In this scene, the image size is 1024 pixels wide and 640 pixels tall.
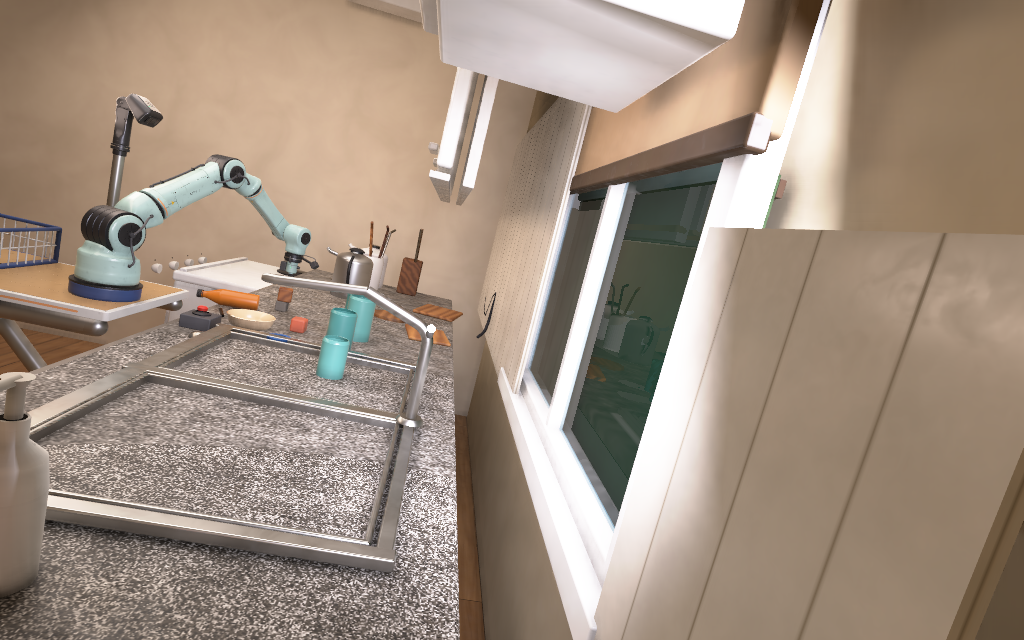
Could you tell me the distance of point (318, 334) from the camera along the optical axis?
6.615 ft

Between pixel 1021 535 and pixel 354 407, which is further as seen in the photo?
pixel 354 407

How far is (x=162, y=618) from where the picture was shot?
24.81 inches

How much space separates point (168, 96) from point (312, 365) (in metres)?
3.06

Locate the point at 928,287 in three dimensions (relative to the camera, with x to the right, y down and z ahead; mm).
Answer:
(268, -21, 358)

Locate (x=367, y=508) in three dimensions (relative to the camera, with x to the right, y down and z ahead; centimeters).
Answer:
(-25.0, 32.6, 96.0)

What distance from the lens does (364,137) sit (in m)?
3.83

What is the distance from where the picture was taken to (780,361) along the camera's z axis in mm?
488

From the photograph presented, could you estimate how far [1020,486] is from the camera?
0.941 feet

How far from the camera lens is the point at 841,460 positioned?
15.60 inches

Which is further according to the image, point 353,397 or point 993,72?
point 353,397

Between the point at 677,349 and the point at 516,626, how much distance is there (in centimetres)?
130.4

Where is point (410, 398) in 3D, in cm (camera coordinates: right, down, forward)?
(-24.2, 18.7, 132.2)

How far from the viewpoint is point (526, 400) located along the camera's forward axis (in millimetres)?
1660

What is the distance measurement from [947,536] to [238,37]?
436.8 cm

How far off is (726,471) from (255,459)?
33.52 inches

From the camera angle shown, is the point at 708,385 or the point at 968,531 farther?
the point at 708,385

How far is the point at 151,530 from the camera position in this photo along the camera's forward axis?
2.460 ft

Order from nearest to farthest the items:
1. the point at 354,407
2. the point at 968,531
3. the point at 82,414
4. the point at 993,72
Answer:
the point at 968,531, the point at 993,72, the point at 82,414, the point at 354,407

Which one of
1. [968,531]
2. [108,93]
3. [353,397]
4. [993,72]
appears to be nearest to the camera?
[968,531]

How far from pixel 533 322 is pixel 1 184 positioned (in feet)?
13.18

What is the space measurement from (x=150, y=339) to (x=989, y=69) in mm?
1780

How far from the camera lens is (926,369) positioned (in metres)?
0.35
